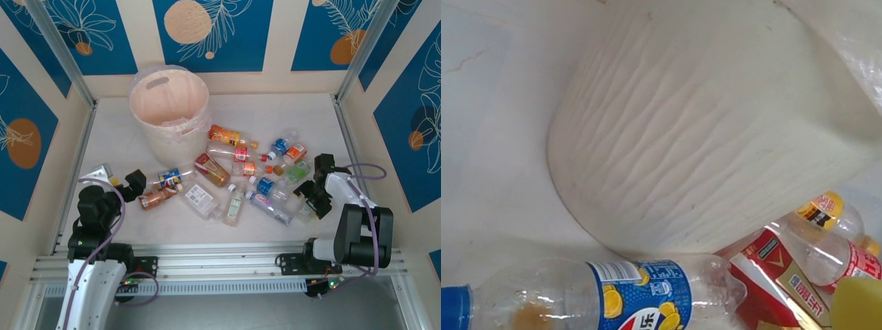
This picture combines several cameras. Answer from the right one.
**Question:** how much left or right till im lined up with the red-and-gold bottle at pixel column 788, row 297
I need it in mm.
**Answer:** 136 right

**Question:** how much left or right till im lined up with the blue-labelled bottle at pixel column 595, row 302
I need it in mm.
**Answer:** 22 left

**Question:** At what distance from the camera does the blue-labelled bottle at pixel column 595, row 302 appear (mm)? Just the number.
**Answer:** 258

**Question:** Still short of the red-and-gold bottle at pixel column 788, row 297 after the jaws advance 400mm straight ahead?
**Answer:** No.

